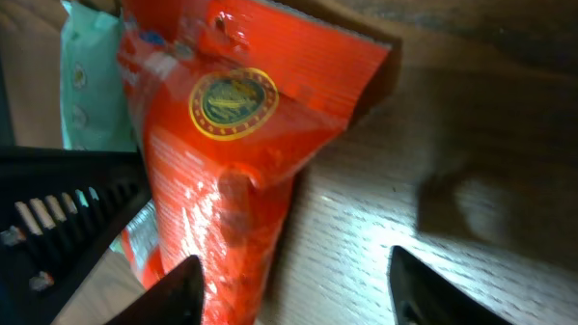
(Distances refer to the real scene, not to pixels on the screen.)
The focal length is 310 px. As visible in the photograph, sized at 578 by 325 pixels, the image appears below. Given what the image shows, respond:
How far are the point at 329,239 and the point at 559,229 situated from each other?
0.07 metres

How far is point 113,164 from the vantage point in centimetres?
12.8

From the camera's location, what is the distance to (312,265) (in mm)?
132

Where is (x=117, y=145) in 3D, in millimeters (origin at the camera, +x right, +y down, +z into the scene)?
(-84, -8, 153)

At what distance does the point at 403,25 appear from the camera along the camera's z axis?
91 mm

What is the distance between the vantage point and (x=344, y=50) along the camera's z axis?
0.305 ft

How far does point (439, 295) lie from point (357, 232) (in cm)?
5.0

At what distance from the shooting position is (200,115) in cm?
10.1

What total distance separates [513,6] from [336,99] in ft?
0.16

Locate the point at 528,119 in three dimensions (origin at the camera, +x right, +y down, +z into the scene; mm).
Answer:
(62, -11, 80)

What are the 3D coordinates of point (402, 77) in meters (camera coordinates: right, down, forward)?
(0.034, -0.026, 0.095)

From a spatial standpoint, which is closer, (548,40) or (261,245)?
(548,40)

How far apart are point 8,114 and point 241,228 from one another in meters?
0.34

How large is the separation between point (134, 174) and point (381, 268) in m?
0.11

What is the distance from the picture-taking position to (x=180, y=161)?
0.10 metres

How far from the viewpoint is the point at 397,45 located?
9.4cm

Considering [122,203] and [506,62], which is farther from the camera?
[122,203]

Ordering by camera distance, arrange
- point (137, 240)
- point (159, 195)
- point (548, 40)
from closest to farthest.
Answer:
point (548, 40) → point (159, 195) → point (137, 240)

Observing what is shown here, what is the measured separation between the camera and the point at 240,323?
12.6cm

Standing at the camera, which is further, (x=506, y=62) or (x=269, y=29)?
(x=269, y=29)

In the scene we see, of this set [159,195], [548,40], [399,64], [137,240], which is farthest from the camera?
[137,240]

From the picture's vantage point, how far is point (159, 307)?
2.64 inches

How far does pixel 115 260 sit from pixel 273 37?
23.1 cm
